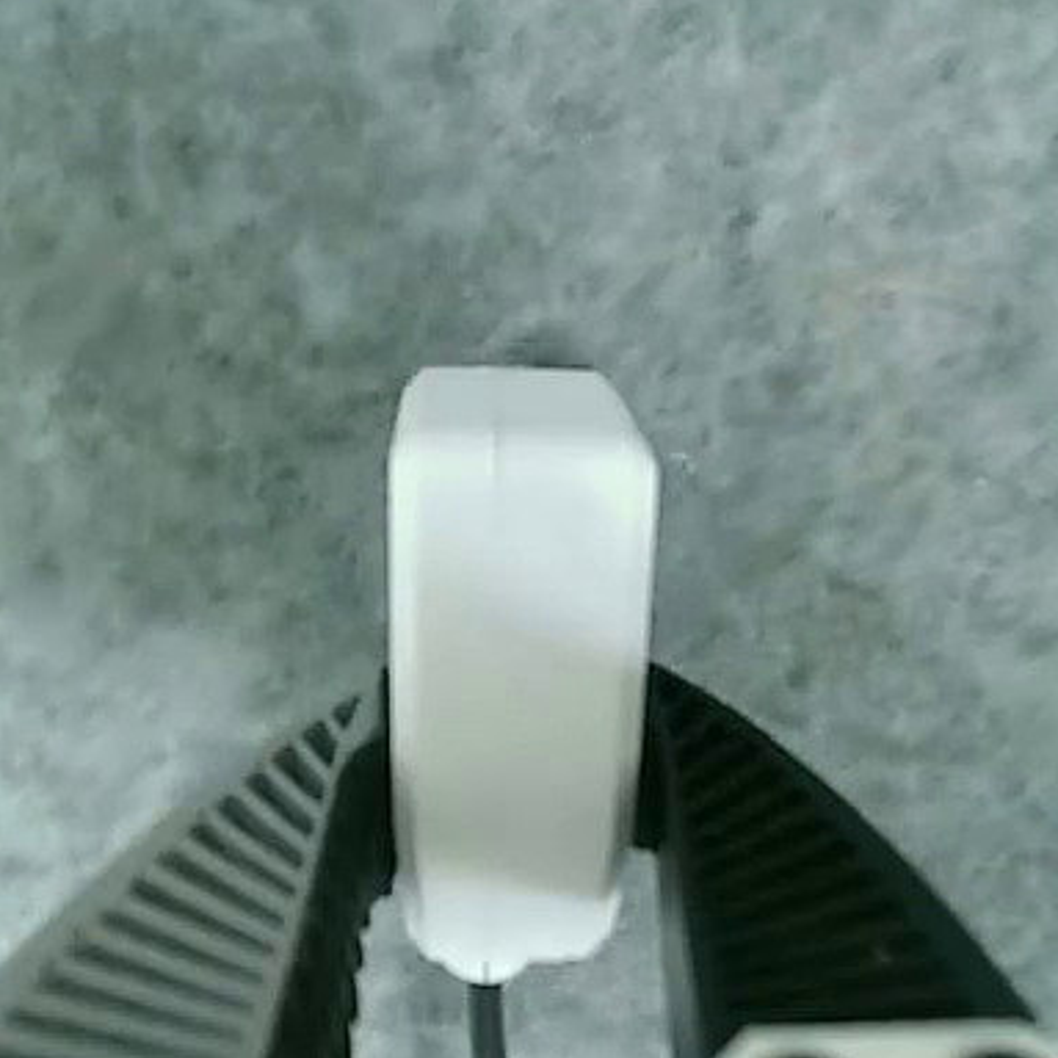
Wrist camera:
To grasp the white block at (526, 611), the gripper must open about 2.2 cm.
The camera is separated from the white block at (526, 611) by 10.4 cm.
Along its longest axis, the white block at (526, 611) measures 5.5 cm.
